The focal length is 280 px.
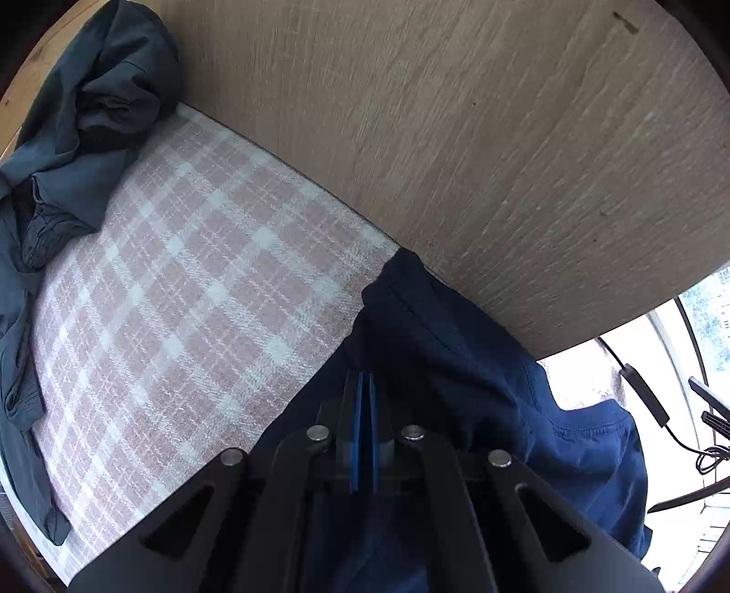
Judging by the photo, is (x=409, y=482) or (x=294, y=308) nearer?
(x=409, y=482)

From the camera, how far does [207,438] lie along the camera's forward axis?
11.6 cm

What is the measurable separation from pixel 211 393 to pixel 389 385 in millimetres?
89

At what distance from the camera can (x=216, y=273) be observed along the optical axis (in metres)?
0.136

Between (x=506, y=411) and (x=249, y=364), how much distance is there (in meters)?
0.122

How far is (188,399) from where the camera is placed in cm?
11.9

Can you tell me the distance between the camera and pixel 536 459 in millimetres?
116

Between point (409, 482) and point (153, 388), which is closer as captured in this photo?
point (409, 482)

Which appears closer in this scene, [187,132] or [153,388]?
[153,388]

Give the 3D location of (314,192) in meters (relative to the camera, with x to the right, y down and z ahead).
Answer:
(-0.029, -0.066, 0.152)

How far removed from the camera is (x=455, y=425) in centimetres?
10.9

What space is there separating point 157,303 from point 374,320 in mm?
124

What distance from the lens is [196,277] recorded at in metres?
0.135

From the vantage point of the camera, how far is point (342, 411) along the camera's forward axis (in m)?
0.087

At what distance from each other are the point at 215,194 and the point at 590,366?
0.266 meters

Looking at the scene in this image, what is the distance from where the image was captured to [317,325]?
0.442ft

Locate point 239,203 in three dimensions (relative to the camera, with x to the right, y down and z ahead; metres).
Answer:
(-0.074, -0.061, 0.147)
